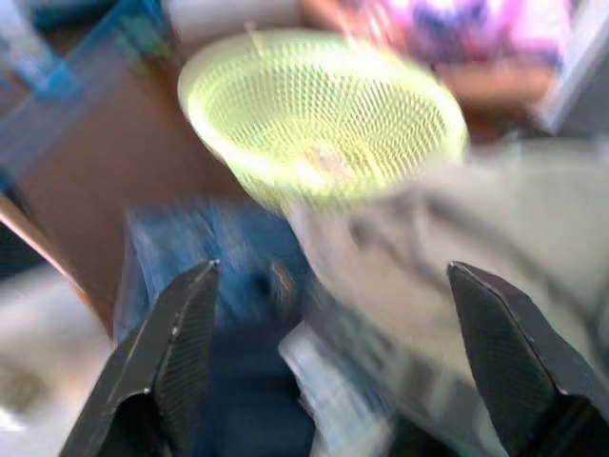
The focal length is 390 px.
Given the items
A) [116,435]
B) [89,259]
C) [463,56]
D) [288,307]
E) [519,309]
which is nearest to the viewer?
[116,435]

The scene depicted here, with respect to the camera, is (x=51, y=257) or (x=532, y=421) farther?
(x=51, y=257)

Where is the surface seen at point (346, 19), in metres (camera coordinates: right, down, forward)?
(0.093, -0.439, 0.802)

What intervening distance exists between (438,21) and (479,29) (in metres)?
0.08

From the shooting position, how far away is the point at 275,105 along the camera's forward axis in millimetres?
501

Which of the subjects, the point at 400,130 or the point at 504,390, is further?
the point at 400,130

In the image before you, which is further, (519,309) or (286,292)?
(286,292)

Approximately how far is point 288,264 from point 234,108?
0.836 feet

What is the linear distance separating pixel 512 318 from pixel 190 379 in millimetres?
69

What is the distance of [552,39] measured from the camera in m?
0.65

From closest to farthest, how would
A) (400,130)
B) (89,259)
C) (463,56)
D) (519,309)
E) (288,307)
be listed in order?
1. (519,309)
2. (288,307)
3. (89,259)
4. (400,130)
5. (463,56)

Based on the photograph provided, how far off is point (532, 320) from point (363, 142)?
45.4 centimetres

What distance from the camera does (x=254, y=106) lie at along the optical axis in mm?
484

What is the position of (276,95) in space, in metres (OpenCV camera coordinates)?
(-0.036, -0.171, 0.498)

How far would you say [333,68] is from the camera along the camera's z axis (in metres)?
0.50

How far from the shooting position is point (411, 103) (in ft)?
1.54

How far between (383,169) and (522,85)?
1.172 ft

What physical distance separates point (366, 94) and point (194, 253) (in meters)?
0.33

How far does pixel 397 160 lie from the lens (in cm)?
46.5

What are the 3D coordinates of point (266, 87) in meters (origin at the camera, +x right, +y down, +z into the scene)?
(-0.047, -0.179, 0.489)

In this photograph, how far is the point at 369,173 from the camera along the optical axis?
0.48 meters

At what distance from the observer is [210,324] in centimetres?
10.1

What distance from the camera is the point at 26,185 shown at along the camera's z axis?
42.7cm
